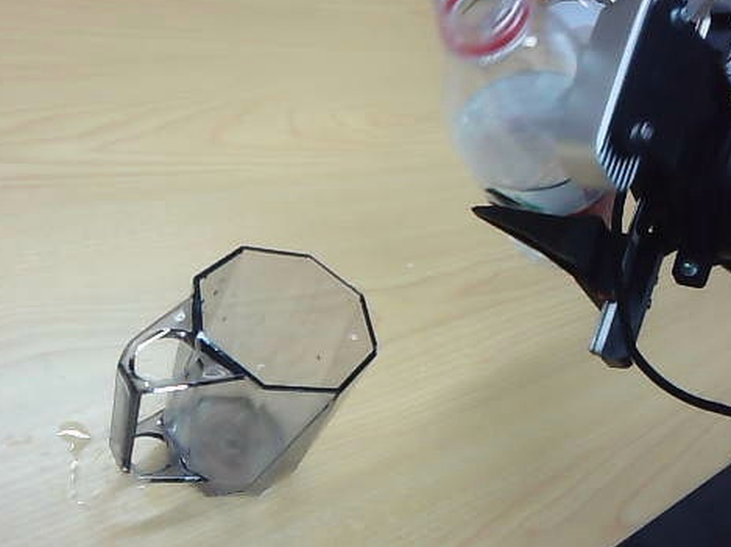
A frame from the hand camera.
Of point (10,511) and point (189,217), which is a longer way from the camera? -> Point (189,217) is the more distant one.
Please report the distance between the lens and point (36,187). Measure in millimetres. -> Roughly 430 millimeters.
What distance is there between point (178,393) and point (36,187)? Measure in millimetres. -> They're about 212 millimeters apart.
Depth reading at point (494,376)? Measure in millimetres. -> About 471 millimeters from the camera.
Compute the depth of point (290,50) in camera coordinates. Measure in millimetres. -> Somewhere near 679 millimeters.
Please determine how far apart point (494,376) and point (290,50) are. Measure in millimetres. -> I'd say 381 millimeters.
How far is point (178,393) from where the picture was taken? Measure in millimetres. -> Somewhere near 288 millimeters.
